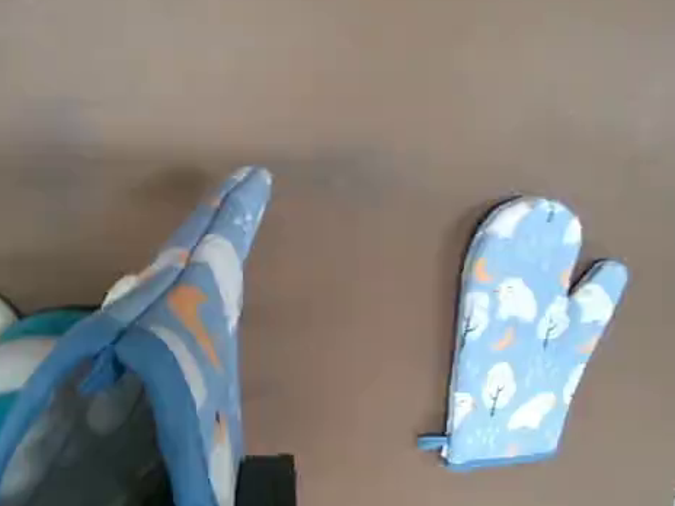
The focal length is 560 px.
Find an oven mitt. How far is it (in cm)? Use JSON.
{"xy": [530, 332], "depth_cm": 50.5}
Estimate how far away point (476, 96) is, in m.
0.433
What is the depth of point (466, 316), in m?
0.482
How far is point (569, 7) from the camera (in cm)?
42.6
